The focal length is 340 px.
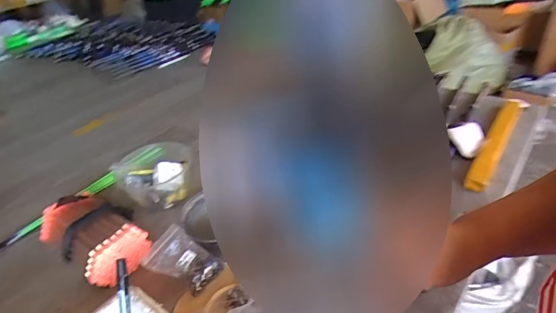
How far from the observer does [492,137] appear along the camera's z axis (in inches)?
31.46

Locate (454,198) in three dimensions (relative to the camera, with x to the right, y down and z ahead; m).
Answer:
(0.353, 0.085, 0.688)

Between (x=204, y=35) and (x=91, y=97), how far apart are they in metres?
0.718

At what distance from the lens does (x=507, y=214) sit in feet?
1.122

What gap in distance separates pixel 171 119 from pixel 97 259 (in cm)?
53.1

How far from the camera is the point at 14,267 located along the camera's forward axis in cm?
66.6

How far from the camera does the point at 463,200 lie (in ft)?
2.241

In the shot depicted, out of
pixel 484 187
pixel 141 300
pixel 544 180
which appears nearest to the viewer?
pixel 544 180

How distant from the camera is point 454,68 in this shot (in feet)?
8.093

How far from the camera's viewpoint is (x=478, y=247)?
32.7 centimetres

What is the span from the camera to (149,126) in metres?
1.040

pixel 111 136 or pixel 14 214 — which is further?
pixel 111 136

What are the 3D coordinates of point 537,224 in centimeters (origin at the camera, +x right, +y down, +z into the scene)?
(24.7, 6.5, 32.7)

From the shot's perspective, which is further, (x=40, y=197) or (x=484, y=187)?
(x=40, y=197)

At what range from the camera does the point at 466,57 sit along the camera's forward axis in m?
2.482

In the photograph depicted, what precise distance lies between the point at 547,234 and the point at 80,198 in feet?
2.473

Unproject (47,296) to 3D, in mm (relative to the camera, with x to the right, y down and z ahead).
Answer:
(-408, 248, 609)

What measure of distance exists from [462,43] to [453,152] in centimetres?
205.6

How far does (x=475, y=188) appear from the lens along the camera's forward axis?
0.694 m

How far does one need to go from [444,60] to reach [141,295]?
8.515 feet

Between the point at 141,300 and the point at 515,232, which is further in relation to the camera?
the point at 141,300

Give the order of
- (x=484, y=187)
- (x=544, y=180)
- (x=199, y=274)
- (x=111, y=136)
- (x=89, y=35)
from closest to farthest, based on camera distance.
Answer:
(x=544, y=180) < (x=199, y=274) < (x=484, y=187) < (x=111, y=136) < (x=89, y=35)

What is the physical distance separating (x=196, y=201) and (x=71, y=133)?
66.4 cm
